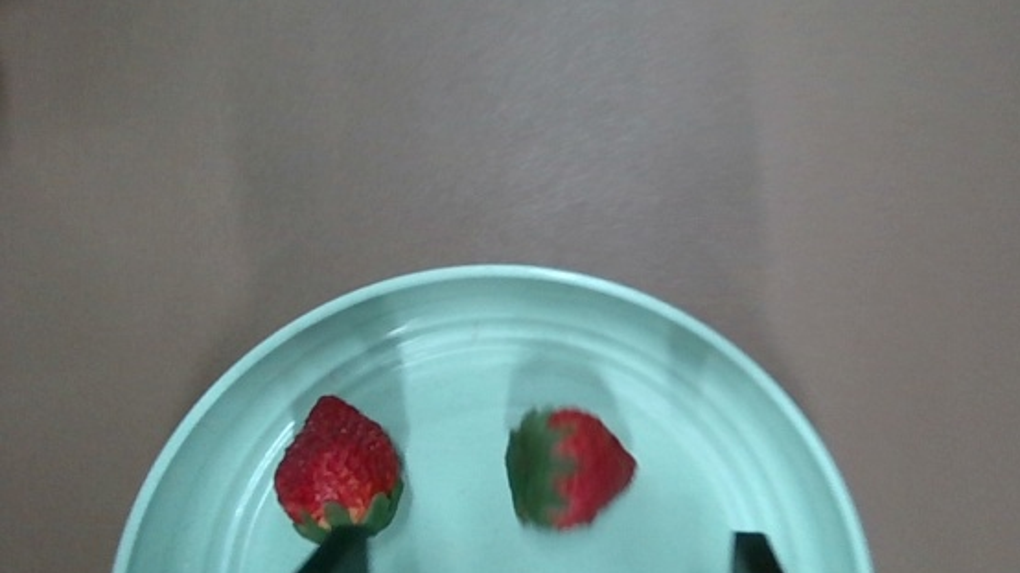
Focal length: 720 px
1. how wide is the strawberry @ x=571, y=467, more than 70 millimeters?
No
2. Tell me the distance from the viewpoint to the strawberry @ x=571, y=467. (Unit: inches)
Its depth is about 7.0 inches.
